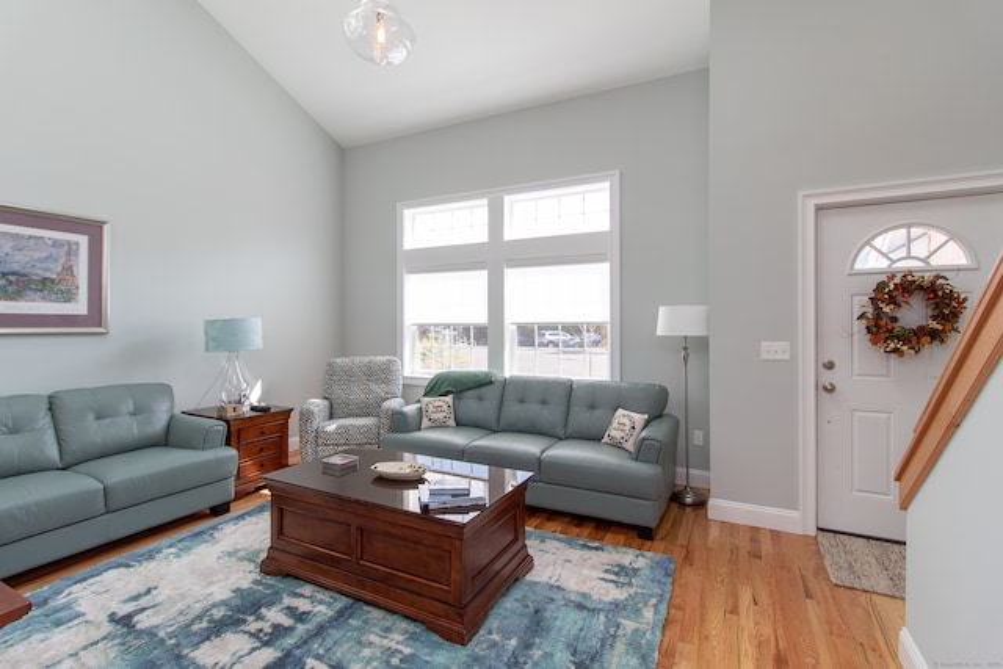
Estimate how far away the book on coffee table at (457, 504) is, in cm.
212.1
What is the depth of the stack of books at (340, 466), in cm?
262.3
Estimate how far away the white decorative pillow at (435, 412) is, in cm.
408.2
